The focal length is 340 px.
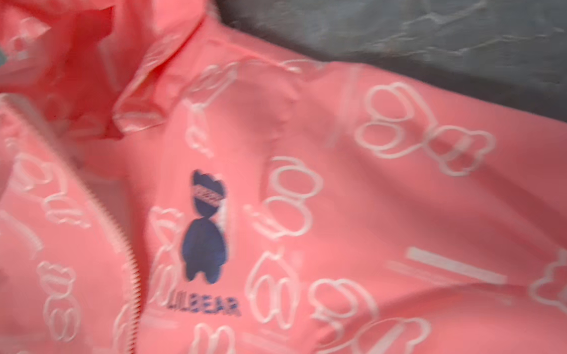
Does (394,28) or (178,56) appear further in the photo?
(178,56)

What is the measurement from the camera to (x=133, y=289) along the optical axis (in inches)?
10.79

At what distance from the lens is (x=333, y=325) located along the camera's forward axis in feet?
0.525

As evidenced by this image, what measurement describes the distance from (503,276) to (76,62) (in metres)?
0.352

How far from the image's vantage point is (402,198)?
15.9 cm

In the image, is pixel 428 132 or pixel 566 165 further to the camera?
pixel 428 132

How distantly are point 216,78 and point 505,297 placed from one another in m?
0.208

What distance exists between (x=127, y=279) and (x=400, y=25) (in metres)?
0.258

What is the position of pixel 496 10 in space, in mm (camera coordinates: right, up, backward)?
(109, 80, -161)

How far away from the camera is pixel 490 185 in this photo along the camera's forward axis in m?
0.141

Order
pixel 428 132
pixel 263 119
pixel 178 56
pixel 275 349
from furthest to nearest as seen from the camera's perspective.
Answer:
pixel 178 56
pixel 263 119
pixel 275 349
pixel 428 132

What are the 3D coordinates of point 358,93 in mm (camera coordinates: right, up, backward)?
(42, 42, -181)

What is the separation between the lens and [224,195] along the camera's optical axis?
0.216 m

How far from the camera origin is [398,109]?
16.9 centimetres

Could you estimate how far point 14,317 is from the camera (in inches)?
14.29

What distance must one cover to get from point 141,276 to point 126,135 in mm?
108

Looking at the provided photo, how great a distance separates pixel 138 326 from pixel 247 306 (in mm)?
112

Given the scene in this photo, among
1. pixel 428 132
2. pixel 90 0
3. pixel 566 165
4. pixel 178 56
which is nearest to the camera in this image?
pixel 566 165

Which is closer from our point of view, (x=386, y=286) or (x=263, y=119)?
(x=386, y=286)

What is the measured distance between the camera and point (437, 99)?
0.159 metres

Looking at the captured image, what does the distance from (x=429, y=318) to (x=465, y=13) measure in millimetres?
148

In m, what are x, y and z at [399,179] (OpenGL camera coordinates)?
(0.058, -0.001, -0.161)

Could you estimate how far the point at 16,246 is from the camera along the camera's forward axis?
355mm
